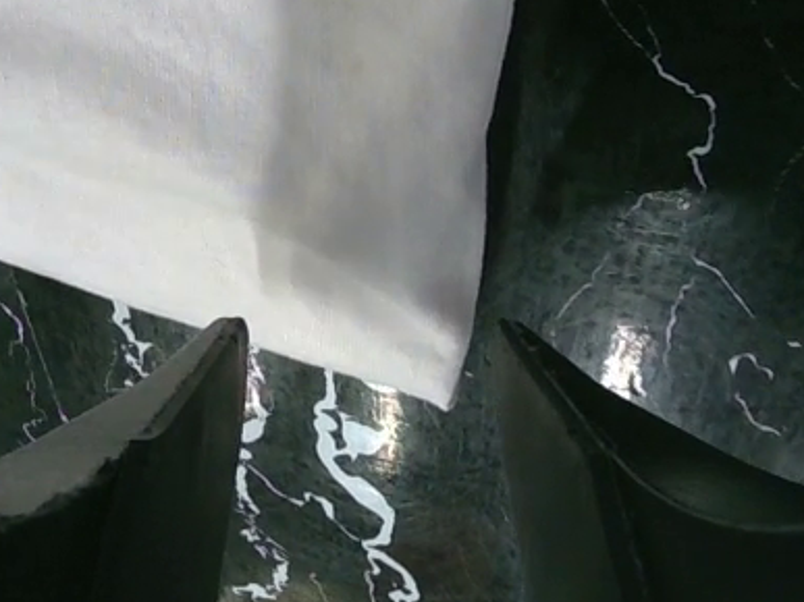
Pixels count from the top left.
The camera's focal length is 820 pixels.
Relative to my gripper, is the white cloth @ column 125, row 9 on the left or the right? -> left
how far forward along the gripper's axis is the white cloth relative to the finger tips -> 0.053 m
